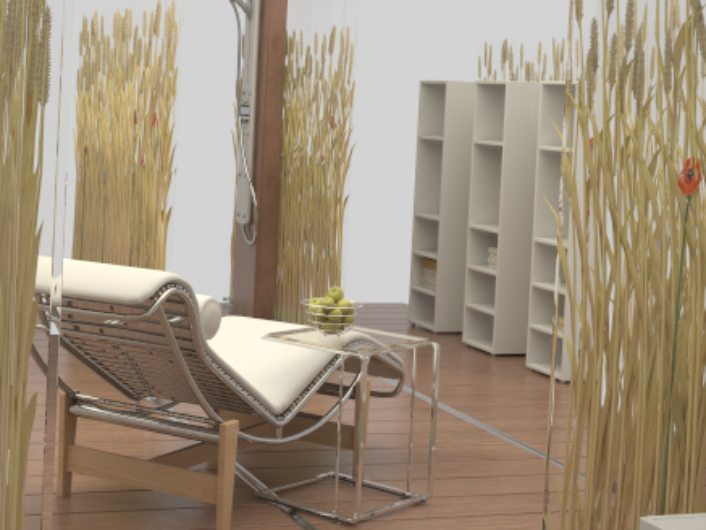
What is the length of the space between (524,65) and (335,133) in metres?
1.35

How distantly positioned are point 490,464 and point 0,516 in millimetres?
3479

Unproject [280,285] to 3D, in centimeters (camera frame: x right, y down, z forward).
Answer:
(-42, 11, 825)

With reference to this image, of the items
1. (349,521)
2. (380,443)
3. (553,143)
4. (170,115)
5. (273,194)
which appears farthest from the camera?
(273,194)

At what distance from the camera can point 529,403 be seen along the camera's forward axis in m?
6.67

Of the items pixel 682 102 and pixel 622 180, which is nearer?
pixel 682 102

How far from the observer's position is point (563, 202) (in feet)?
10.1

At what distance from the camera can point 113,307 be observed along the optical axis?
433 centimetres

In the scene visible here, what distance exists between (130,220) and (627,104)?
12.9ft

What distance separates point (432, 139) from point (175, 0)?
9.59 ft

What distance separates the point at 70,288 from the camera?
4061 millimetres

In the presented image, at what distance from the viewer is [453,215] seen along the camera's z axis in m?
8.42

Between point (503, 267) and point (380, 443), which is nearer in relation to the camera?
point (380, 443)

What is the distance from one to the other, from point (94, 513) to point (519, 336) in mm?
3784

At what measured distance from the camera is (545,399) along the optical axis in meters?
6.77

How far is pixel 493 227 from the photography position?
7.98 m

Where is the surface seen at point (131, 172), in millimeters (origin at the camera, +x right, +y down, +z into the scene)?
(-1006, -420, 6456)

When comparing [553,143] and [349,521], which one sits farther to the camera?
[553,143]

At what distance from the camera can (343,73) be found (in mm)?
7445

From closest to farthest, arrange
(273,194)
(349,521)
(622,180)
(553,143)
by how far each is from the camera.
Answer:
(622,180) → (349,521) → (553,143) → (273,194)

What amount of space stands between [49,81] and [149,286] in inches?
72.7

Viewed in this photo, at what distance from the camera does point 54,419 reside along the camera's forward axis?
2.20 metres

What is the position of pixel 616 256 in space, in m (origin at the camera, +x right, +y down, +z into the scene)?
(0.51, -0.02, 2.89)
